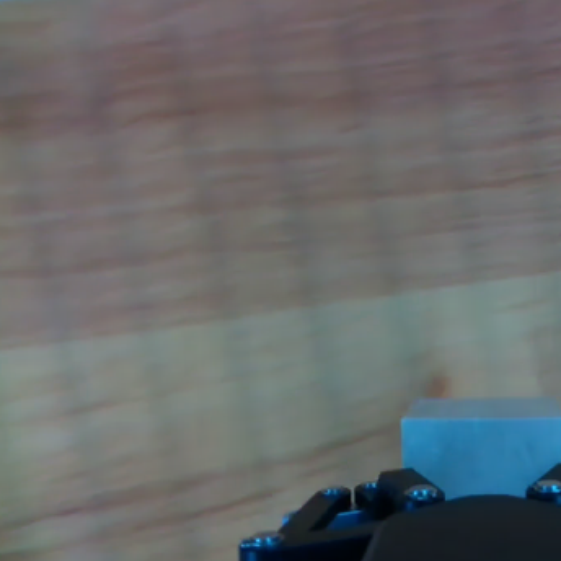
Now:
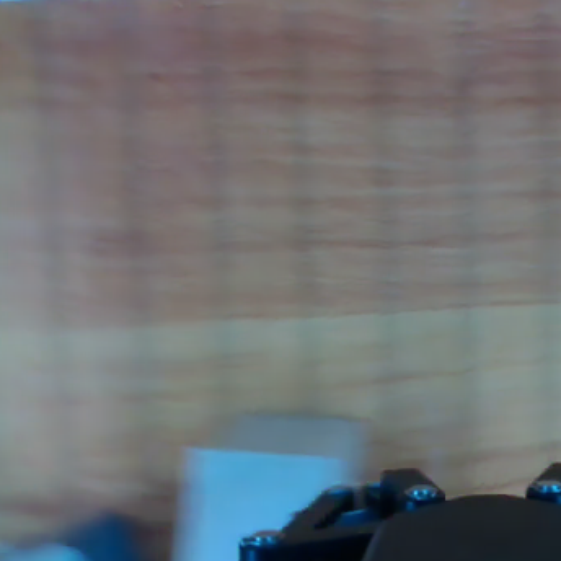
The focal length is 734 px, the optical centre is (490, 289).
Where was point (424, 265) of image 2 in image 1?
[91, 289]
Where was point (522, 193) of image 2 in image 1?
[186, 206]
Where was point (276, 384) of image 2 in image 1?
out of view
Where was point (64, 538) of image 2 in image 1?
out of view
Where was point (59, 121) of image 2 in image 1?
out of view
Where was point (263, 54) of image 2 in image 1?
out of view
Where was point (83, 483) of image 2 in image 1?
out of view
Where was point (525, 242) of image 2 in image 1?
[195, 257]
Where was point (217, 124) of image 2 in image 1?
out of view
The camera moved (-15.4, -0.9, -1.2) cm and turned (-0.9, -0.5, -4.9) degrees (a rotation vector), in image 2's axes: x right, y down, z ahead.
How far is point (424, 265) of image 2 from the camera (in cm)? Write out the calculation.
In image 1: (91, 289)
Lens distortion: small
With the camera's turn undone = (91, 289) rotated by (0.9, 0.5, 4.9) degrees = (101, 244)
Disparity in x = 101 − 424 = -323 px
Pixels from centre = 101 − 490 = -389 px
Depth = (focal length × move right − pixels from centre × move ahead) ÷ disparity = (734 × (-15.4) − (-389) × (-1.2)) ÷ (-323) = (-11303.6 − 466.8) ÷ (-323) = -11770.4 ÷ (-323) = 36.4 cm
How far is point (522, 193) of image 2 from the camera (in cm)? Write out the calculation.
In image 1: (186, 206)
Lens distortion: small
With the camera's turn undone = (186, 206) rotated by (0.9, 0.5, 4.9) degrees = (201, 169)
Disparity in x = 201 − 522 = -321 px
Pixels from centre = 201 − 490 = -289 px
Depth = (focal length × move right − pixels from centre × move ahead) ÷ disparity = (734 × (-15.4) − (-289) × (-1.2)) ÷ (-321) = (-11303.6 − 346.8) ÷ (-321) = -11650.4 ÷ (-321) = 36.3 cm
